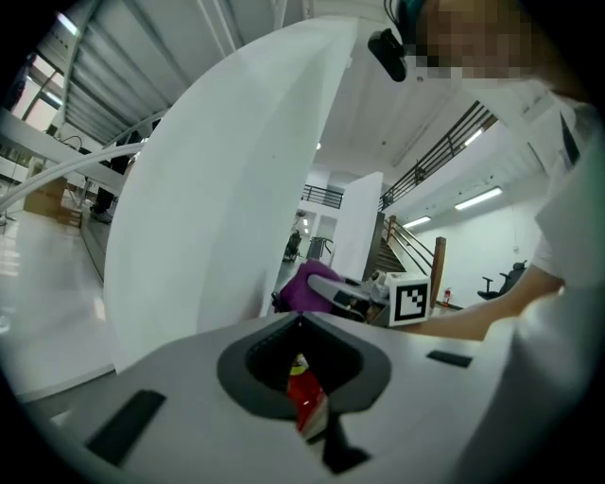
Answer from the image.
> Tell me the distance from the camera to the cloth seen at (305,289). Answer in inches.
It's about 8.9 in away.
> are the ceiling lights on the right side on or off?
they're switched on and glowing white.
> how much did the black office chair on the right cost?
can't tell from the photo
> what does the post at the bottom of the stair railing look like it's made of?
brown wood, it seems
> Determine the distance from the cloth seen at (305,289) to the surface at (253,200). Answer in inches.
Around 6.4 in.
